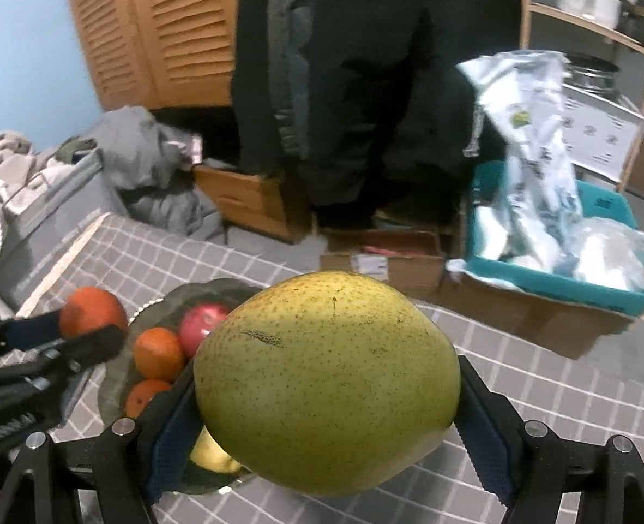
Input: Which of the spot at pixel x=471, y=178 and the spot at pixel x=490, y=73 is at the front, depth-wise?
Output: spot at pixel x=490, y=73
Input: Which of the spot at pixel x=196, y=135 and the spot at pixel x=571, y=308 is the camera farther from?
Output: spot at pixel x=196, y=135
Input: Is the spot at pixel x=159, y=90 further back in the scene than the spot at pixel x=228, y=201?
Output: no
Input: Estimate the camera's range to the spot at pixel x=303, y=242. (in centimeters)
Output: 99.5
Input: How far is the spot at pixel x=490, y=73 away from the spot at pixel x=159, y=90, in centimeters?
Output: 83.0
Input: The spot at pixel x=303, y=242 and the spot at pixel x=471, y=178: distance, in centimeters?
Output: 55.6
